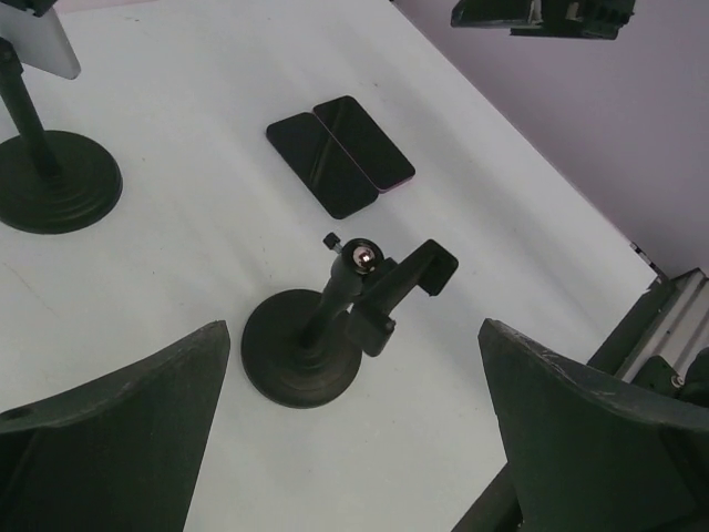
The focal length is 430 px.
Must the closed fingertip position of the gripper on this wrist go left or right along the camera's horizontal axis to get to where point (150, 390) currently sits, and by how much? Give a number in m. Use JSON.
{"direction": "left", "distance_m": 0.043}

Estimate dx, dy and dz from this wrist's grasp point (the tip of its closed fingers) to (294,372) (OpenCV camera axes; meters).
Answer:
(-0.055, 0.074, 0.233)

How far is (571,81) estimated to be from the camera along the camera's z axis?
657 millimetres

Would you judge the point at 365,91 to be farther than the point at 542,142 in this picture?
No

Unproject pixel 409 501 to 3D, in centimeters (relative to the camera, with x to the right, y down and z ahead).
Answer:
(4.5, 20.3, 37.7)

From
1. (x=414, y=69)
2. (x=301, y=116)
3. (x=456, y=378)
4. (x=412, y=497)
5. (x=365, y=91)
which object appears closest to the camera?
(x=412, y=497)

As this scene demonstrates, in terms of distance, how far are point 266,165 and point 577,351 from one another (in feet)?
1.399

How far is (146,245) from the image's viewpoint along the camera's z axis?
0.409 metres

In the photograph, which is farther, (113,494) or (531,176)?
(531,176)

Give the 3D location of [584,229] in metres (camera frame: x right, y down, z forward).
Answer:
(0.324, -0.057, 0.617)

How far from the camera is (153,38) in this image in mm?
532

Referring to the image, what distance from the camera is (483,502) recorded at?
39.5 centimetres

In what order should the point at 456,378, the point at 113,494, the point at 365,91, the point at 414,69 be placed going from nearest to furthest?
the point at 113,494 → the point at 456,378 → the point at 365,91 → the point at 414,69

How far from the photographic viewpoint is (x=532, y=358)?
104 mm

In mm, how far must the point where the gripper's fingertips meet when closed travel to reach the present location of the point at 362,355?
285

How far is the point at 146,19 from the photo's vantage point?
0.543 meters

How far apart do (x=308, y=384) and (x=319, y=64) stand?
17.65 inches

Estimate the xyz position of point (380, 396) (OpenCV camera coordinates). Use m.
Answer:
(0.021, 0.121, 0.412)

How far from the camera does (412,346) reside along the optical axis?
17.61 inches

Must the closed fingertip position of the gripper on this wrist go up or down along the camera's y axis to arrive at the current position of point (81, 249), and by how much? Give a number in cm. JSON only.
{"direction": "up", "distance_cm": 3.5}

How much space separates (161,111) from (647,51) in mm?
626

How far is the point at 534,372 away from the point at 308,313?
1.072ft

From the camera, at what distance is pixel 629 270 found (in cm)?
60.8

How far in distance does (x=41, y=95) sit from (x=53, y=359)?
287mm

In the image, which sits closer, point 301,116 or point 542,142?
point 301,116

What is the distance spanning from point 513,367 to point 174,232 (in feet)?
1.265

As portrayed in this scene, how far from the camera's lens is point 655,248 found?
0.677m
